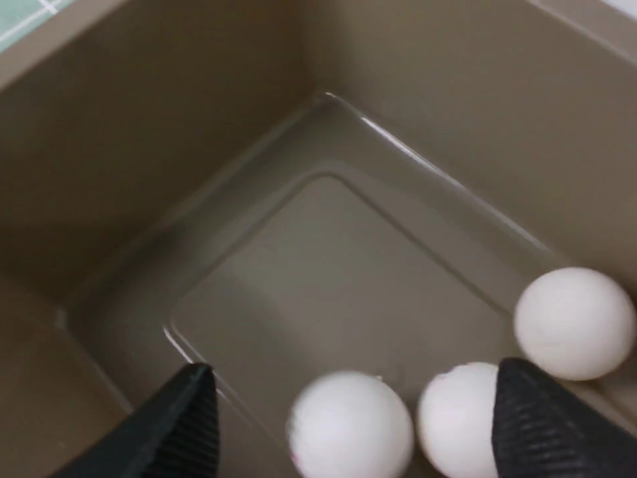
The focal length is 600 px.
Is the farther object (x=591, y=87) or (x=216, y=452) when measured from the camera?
(x=591, y=87)

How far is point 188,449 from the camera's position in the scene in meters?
0.10

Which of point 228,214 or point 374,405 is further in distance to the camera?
point 228,214

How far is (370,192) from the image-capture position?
26.3 centimetres

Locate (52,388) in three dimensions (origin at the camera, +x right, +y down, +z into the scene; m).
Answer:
(-0.087, 0.049, 0.198)

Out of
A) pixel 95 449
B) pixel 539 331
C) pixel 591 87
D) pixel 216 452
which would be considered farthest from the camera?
pixel 539 331

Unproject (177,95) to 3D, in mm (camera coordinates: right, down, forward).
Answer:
(-56, -57, 241)

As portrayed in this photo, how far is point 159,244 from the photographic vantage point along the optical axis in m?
0.26

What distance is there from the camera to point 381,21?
239 millimetres

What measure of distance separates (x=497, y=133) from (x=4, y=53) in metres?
0.17

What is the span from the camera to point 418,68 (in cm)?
24.0

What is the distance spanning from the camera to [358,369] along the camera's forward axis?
229mm

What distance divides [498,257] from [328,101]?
0.357 feet

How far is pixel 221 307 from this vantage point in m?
0.24

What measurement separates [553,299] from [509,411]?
0.358 ft

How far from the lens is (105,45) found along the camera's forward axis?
8.26 inches

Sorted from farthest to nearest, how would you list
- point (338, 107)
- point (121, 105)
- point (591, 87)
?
1. point (338, 107)
2. point (121, 105)
3. point (591, 87)

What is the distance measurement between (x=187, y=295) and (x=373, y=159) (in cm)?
10.0

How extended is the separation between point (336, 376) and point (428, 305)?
0.06m

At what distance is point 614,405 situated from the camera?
216 millimetres

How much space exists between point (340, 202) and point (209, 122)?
65 mm

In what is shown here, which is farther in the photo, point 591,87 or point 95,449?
point 591,87

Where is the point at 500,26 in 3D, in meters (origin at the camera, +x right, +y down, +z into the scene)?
(0.059, -0.069, 0.195)
